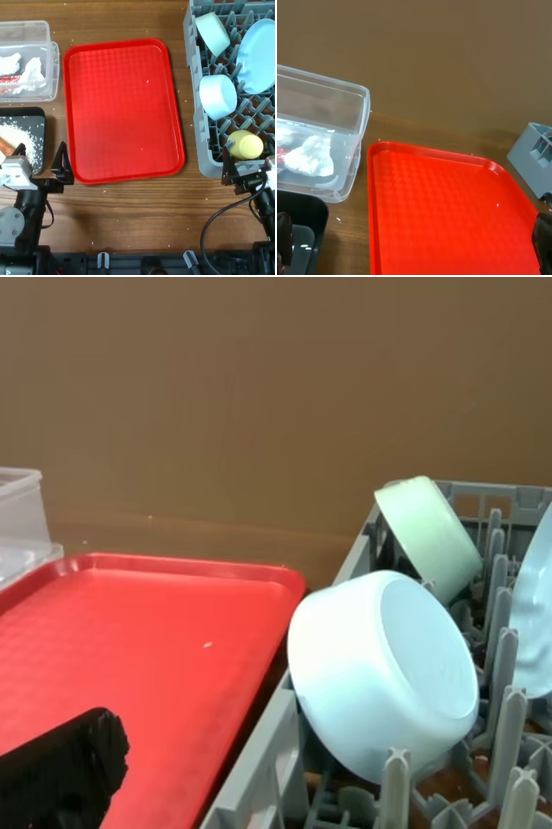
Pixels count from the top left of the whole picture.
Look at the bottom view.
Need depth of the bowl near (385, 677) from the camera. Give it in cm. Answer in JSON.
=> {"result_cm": 22.6}
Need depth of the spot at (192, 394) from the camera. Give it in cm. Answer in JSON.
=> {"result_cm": 64.5}
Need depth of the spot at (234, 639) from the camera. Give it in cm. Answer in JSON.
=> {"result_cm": 45.1}
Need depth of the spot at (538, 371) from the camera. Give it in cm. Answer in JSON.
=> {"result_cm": 48.4}
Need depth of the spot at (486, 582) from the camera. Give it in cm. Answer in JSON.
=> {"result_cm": 42.8}
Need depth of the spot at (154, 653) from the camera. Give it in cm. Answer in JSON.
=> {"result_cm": 44.4}
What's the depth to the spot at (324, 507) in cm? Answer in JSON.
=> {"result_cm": 64.0}
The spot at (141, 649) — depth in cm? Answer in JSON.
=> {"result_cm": 45.3}
